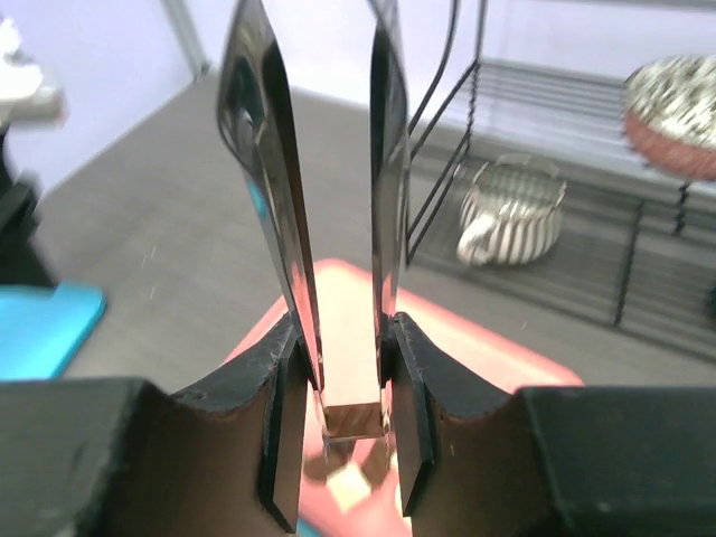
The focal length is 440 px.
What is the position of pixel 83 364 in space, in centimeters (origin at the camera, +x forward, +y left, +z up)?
(45.7, 29.1, -10.1)

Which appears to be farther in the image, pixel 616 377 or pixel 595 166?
pixel 595 166

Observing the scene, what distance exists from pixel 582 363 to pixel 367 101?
500 millimetres

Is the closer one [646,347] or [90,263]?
[646,347]

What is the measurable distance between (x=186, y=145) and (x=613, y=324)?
2.040 feet

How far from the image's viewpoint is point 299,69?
741 mm

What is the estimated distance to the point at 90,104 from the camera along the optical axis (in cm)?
71.4

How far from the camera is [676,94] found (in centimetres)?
35.2

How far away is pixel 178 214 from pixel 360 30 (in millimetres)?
365

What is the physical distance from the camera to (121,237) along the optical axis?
0.57 m

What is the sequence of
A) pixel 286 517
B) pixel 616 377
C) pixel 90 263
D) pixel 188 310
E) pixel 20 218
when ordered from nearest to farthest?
pixel 286 517 → pixel 20 218 → pixel 616 377 → pixel 188 310 → pixel 90 263

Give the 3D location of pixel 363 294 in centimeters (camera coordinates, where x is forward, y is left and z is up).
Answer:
(46.6, -0.3, -2.8)

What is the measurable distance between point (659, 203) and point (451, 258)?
0.817ft

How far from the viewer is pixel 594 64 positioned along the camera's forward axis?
0.50 metres

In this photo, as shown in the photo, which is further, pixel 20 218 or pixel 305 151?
pixel 305 151

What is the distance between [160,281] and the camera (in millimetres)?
514

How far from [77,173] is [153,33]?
0.967 ft

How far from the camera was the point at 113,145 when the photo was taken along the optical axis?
2.280 feet

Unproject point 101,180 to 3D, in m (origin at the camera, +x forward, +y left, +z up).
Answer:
(0.643, 0.383, 0.129)

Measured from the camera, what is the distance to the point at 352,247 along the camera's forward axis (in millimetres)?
513

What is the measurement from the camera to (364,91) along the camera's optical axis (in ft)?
2.30

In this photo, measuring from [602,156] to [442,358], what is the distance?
0.56 metres

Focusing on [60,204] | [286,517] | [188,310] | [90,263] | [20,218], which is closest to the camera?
[286,517]
